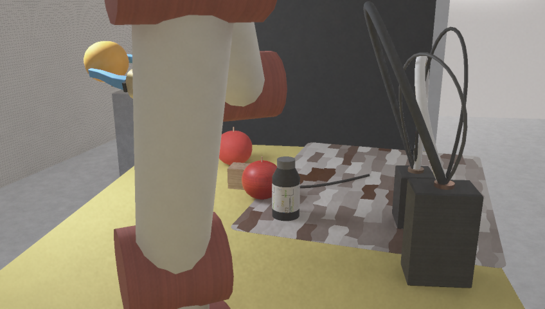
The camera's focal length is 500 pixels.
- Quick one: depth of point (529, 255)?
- 244 cm
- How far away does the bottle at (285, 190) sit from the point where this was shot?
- 81 cm
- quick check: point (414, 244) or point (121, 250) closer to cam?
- Point (121, 250)
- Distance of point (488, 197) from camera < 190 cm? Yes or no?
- Yes
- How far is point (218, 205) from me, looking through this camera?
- 89 cm
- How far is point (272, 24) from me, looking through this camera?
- 142 cm
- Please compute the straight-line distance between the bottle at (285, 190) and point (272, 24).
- 74 cm
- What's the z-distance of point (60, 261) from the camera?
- 70 cm
